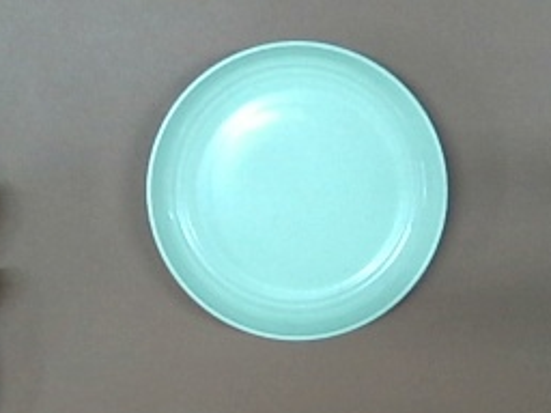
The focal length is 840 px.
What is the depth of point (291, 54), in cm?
54.3
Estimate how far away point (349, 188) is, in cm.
57.0
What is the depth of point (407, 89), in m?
0.562
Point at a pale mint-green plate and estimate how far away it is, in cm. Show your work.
Position in the image: (298, 179)
Endpoints: (147, 190), (446, 190)
Apparent size = 446 − 147 = 299 px
Actual size ≈ 19.8 cm
Depth = focal length × actual size ÷ apparent size = 840 × 19.8 ÷ 299 = 55.6 cm
